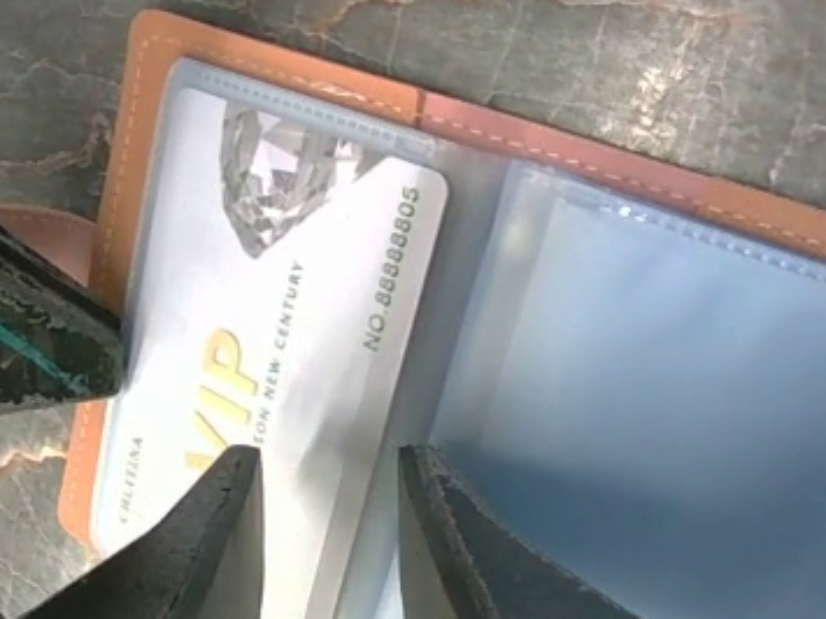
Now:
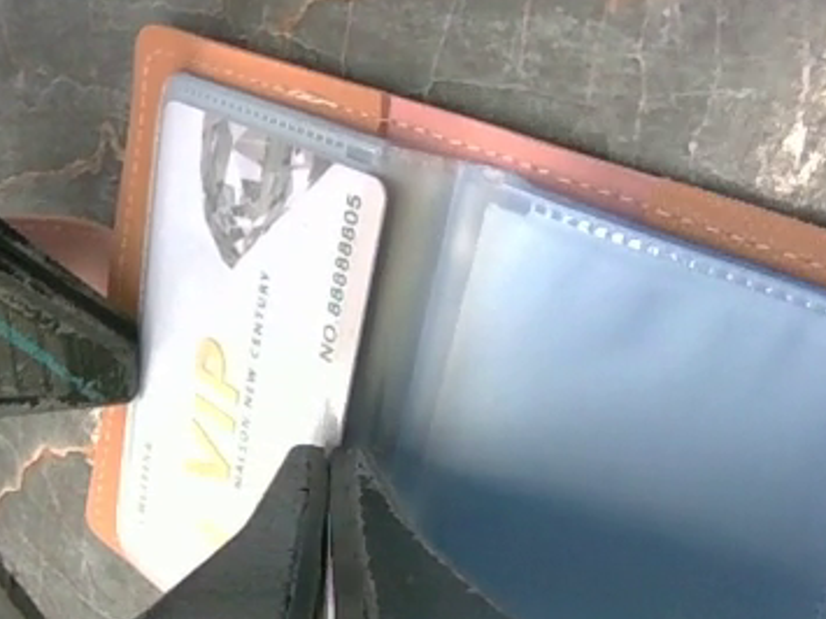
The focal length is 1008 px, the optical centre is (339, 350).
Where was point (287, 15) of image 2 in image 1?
[323, 15]
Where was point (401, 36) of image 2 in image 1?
[457, 46]
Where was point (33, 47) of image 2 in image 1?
[6, 28]
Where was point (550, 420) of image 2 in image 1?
[624, 434]
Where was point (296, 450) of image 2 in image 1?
moved
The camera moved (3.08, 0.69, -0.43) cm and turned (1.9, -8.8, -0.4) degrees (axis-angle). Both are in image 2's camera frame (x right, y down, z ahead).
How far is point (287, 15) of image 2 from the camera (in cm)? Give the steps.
Match in image 1: (323, 15)
Lens distortion: small
Corrected for the turn = (323, 15) rotated by (-1.9, 8.8, 0.4) degrees = (480, 49)
Disparity in x = 480 − 287 = 193 px
Pixels from centre = 480 − 339 = 141 px
Depth = (focal length × move right − pixels from centre × move ahead) / disparity = (1008 × 3.08 − 141 × (-0.43)) / 193 = (3104.64 − (-60.63)) / 193 = 3165.27 / 193 = 16.4 cm
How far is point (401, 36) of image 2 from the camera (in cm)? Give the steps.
Match in image 1: (457, 46)
Lens distortion: small
Corrected for the turn = (457, 46) rotated by (-1.9, 8.8, 0.4) degrees = (618, 75)
Disparity in x = 618 − 401 = 217 px
Pixels from centre = 618 − 339 = 279 px
Depth = (focal length × move right − pixels from centre × move ahead) / disparity = (1008 × 3.08 − 279 × (-0.43)) / 217 = (3104.64 − (-119.97)) / 217 = 3224.61 / 217 = 14.9 cm
